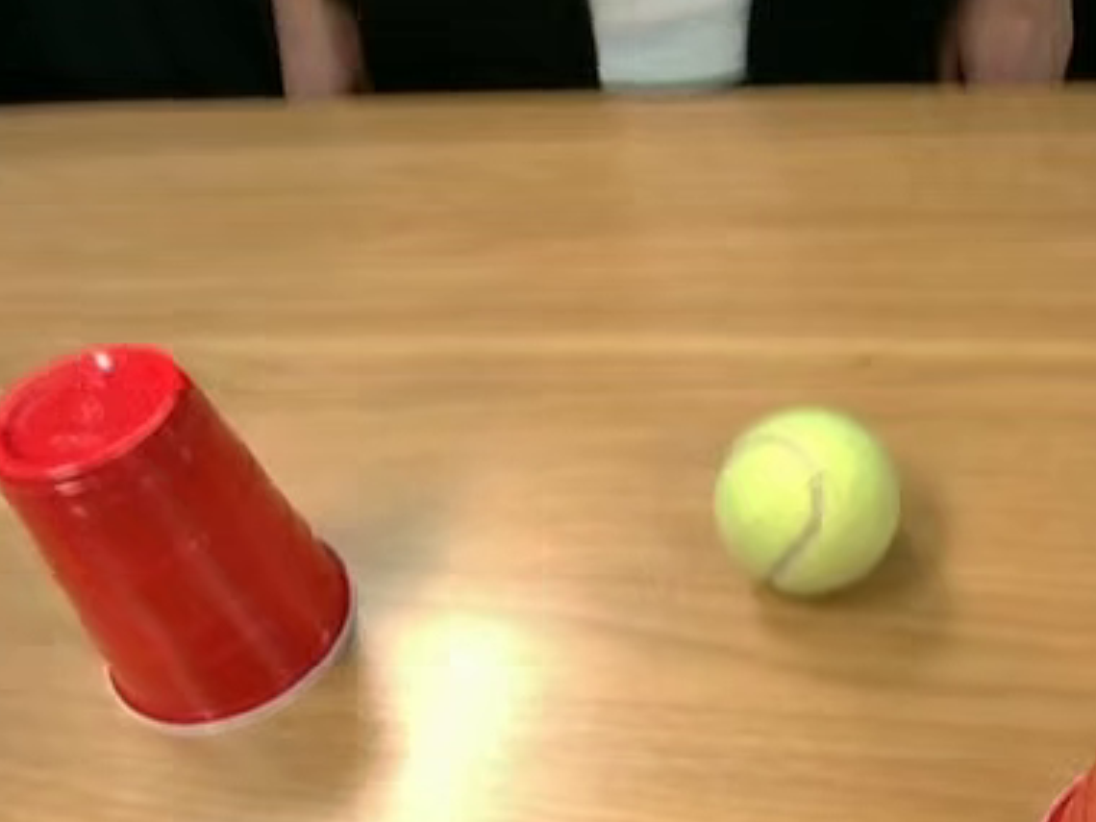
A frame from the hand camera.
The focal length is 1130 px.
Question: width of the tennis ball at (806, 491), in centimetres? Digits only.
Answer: 6.2

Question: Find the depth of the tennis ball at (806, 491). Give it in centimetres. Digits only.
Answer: 37.1

